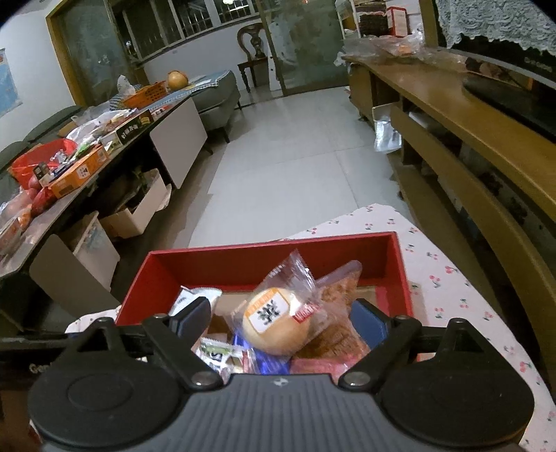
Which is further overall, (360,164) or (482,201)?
(360,164)

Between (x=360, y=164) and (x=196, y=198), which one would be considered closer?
(x=360, y=164)

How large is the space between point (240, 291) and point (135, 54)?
13.588 ft

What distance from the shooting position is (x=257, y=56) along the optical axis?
9.073 ft

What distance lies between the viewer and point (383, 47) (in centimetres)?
66.9

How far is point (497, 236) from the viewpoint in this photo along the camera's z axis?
24.9cm

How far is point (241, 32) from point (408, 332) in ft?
12.453

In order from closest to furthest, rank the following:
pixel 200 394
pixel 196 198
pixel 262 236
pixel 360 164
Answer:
pixel 200 394 < pixel 262 236 < pixel 360 164 < pixel 196 198

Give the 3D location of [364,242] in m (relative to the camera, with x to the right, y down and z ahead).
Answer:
(0.078, 0.001, 0.234)

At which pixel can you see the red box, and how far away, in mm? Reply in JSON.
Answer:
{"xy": [264, 264], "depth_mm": 274}

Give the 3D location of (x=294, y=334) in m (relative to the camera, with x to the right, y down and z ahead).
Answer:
(0.011, 0.072, 0.192)

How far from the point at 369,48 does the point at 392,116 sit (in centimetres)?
41.7

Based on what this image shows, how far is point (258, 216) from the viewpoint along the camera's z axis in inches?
35.40

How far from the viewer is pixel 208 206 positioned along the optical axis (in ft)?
3.349

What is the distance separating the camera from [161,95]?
53.76 inches

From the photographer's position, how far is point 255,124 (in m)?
1.677

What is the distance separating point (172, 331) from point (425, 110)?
468 millimetres

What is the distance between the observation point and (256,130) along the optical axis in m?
1.583
